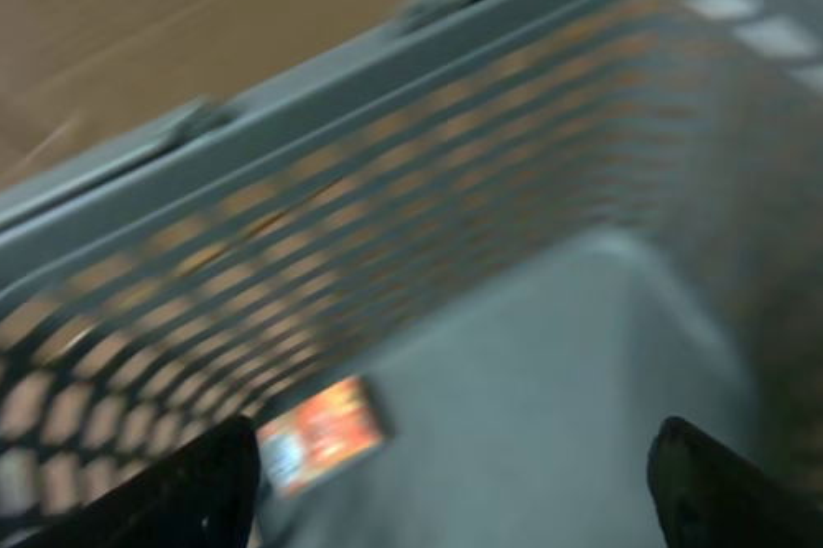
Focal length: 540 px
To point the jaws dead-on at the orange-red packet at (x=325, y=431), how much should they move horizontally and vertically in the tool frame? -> You'd move 0.088m left and 0.199m down.
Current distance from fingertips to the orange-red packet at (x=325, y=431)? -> 0.301m, roughly.
